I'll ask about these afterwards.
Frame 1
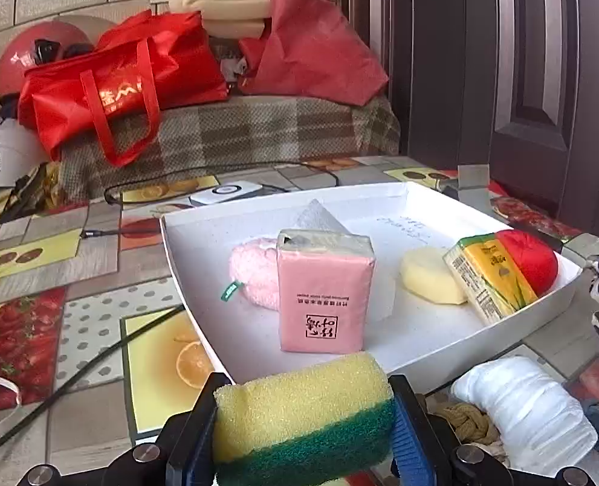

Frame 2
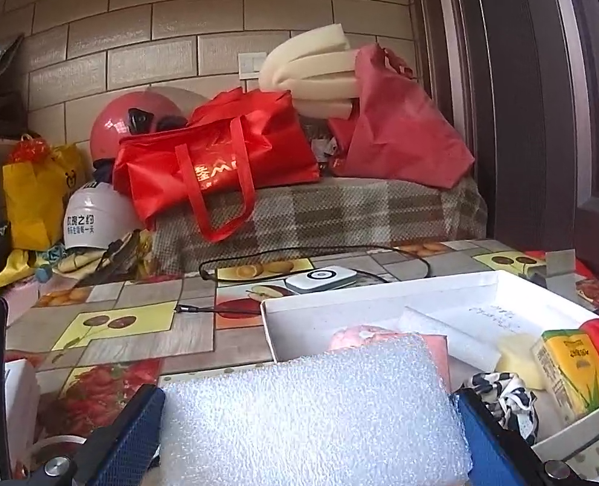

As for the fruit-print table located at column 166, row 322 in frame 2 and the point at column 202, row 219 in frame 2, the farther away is the point at column 202, row 219 in frame 2.
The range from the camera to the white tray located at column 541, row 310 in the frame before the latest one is 22 centimetres.
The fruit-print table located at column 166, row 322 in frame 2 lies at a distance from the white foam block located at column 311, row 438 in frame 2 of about 37 centimetres.
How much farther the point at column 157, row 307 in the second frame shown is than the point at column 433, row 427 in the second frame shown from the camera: 39 centimetres.
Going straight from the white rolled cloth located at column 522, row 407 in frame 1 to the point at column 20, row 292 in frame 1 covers 41 centimetres.
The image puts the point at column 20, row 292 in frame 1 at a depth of 29 centimetres.
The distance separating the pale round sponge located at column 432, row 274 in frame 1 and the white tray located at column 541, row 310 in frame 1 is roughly 9 centimetres.
